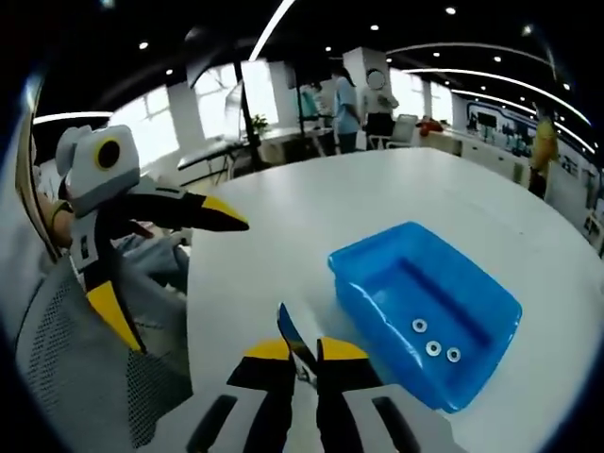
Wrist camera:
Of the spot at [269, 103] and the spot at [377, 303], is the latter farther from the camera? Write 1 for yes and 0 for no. 0
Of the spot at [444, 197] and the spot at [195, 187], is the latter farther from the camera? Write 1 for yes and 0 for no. 1
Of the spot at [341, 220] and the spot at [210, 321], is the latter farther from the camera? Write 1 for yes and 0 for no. 0
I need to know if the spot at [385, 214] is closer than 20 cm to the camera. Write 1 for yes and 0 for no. 0
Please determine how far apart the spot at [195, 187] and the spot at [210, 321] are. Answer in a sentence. A straight line from the spot at [195, 187] to the spot at [210, 321] would be 376.1 cm long.
